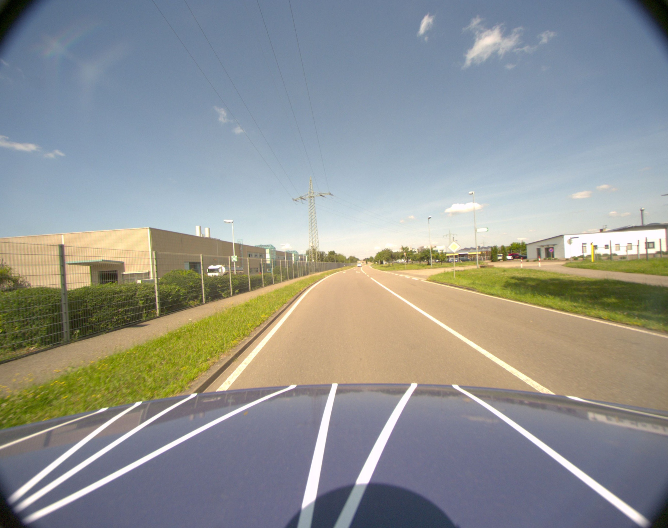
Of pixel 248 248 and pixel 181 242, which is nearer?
pixel 181 242

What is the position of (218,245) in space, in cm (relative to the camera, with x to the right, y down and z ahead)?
(-2961, -537, 5952)

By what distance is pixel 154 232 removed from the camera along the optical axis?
3989 centimetres

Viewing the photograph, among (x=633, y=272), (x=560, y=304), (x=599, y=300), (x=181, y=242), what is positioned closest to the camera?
(x=560, y=304)

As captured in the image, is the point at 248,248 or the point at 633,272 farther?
the point at 248,248

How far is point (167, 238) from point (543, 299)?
5175 cm

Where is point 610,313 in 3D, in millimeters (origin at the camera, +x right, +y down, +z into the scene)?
(7474, 1278, 6377)

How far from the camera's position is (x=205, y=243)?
177ft

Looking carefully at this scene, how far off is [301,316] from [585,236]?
62511 mm

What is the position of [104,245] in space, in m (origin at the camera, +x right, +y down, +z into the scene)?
(-38.97, -3.51, 39.60)

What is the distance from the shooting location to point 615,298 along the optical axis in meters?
8.38

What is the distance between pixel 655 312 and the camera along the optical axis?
6905 mm

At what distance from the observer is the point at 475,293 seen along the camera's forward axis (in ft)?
37.0

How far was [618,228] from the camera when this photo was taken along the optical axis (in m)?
52.3

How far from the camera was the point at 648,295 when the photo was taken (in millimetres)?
8011

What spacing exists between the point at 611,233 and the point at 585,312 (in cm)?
6051

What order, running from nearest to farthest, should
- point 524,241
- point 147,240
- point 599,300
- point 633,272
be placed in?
point 599,300 < point 633,272 < point 147,240 < point 524,241

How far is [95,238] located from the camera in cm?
3963

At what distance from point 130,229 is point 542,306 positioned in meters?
52.3

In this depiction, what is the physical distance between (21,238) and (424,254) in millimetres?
75250

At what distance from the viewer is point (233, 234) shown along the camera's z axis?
2546 centimetres

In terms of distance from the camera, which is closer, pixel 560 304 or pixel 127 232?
pixel 560 304

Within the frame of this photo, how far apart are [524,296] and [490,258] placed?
2311 inches
